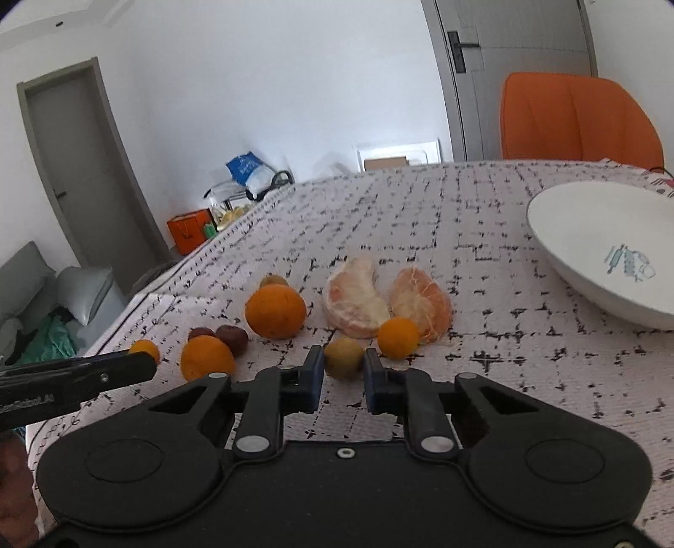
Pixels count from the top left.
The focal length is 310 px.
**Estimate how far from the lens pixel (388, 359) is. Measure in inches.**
7 in

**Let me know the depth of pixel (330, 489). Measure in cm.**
4 cm

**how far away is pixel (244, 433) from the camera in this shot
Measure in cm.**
6 cm

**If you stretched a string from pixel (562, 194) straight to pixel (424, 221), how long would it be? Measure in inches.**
6 in

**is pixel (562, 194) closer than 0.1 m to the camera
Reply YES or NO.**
NO

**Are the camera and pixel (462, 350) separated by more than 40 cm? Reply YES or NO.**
NO

